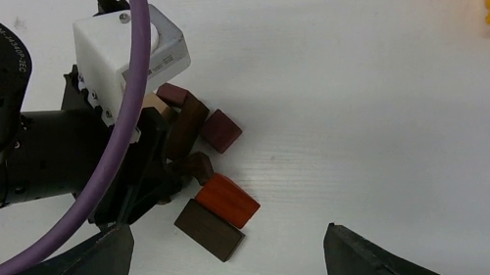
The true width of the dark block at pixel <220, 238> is 29 millimetres.
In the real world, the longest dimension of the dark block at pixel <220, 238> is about 60 millimetres.
